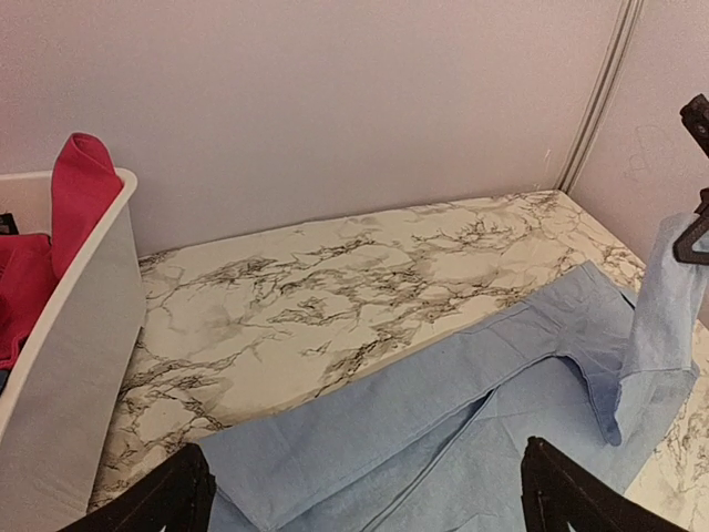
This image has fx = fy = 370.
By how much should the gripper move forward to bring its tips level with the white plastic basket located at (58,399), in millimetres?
64 millimeters
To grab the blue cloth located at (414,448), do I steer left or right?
right
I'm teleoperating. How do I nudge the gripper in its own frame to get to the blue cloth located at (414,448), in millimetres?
right 47 millimeters, down 185 millimeters, forward 154 millimeters
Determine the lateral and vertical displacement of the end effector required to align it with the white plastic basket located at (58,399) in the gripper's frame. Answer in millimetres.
left 198 millimeters, down 61 millimeters
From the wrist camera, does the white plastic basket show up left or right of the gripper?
left
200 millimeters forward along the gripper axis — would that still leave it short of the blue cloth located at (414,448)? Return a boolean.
false
